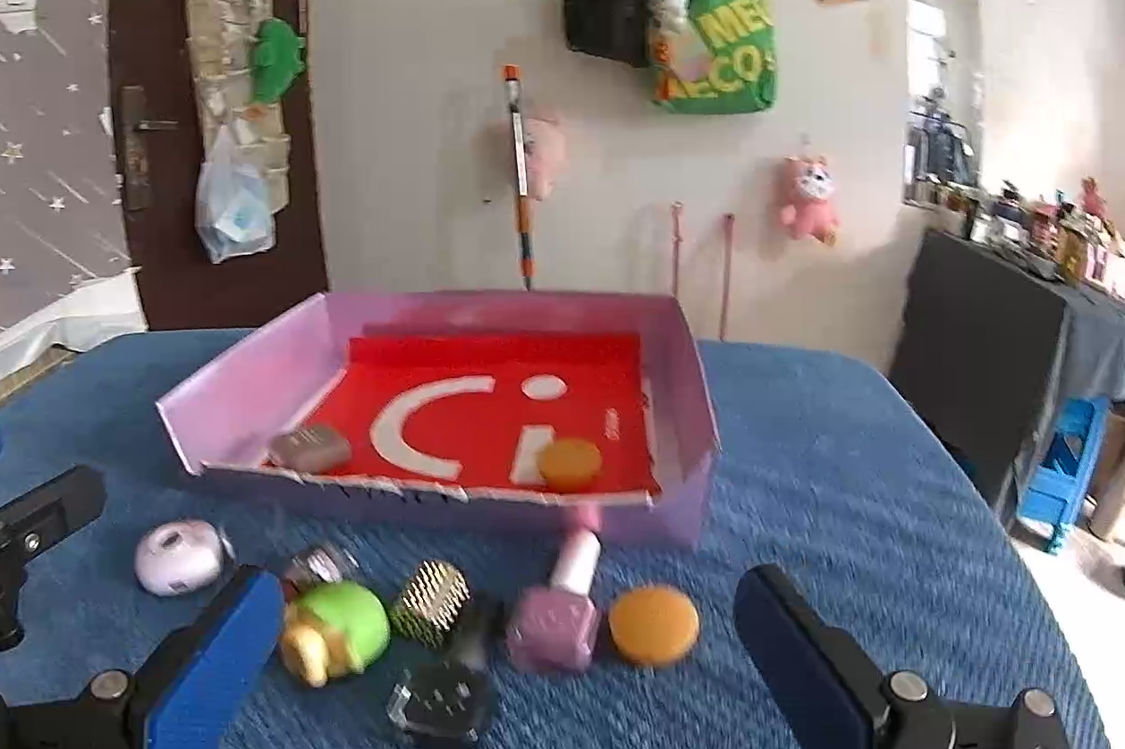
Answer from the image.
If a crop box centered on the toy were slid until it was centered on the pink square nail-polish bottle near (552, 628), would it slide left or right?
Right

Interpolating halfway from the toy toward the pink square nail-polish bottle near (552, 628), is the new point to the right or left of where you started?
Right

